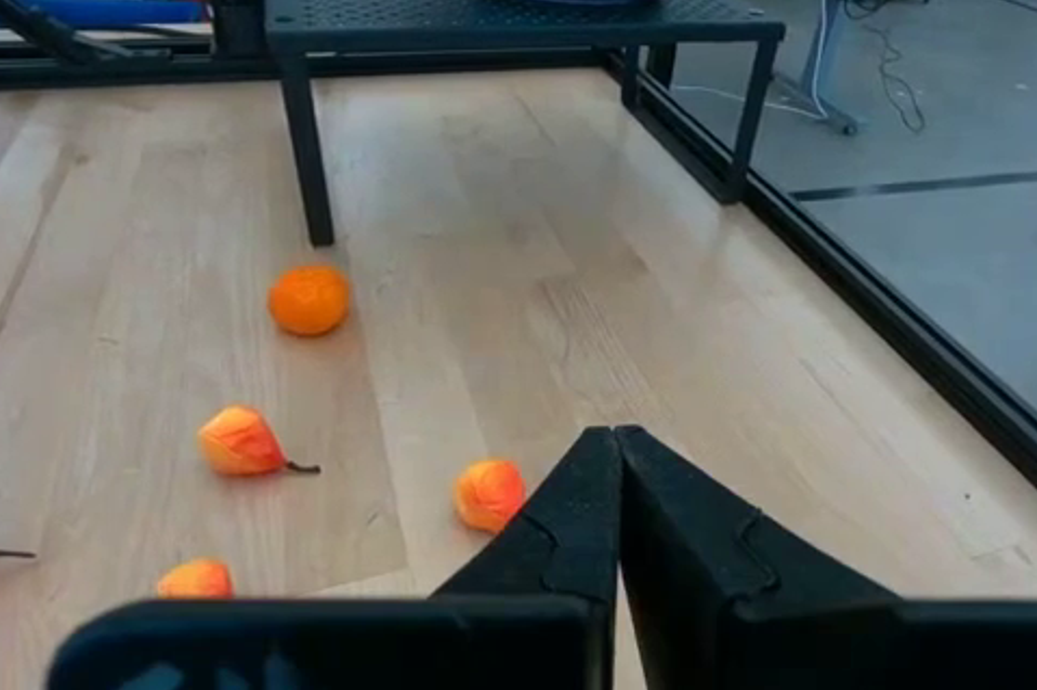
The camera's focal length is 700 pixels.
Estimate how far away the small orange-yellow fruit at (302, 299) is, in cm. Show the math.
Actual size ≈ 4.1 cm
Endpoints: (269, 299), (347, 299)
Apparent size = 347 − 269 = 78 px
Distance = focal length × actual size ÷ apparent size = 700 × 4.1 ÷ 78 = 36.8 cm
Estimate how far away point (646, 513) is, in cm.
8.1
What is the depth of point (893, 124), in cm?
301.4
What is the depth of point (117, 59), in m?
0.63
